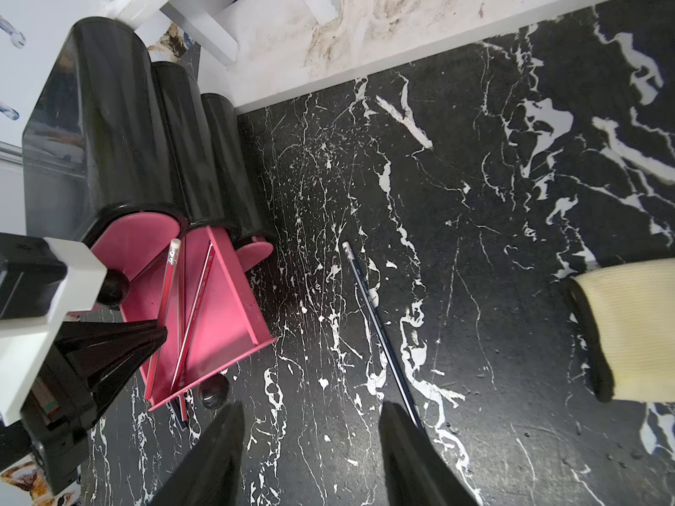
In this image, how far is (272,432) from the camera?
12.60 inches

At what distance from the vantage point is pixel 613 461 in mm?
198

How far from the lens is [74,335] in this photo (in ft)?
0.576

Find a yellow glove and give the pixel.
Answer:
[656, 328]

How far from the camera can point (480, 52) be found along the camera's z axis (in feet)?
0.841

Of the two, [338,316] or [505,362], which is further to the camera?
[338,316]

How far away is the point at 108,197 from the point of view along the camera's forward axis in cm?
19.1

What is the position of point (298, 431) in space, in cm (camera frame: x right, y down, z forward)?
(-4.4, 18.2, 30.4)

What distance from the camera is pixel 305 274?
319 millimetres

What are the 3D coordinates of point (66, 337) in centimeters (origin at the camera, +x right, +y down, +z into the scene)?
(-18.0, 5.3, 17.1)

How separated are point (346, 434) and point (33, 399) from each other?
243 mm

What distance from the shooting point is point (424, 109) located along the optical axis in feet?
0.900

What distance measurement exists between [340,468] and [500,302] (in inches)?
8.24

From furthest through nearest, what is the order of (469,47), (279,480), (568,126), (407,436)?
(279,480), (469,47), (568,126), (407,436)

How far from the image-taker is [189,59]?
0.465 m

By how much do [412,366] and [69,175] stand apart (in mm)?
329

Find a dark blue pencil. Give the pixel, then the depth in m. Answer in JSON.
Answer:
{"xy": [375, 315], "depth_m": 0.272}

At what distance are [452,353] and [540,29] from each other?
249mm

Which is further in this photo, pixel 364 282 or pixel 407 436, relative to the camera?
pixel 364 282
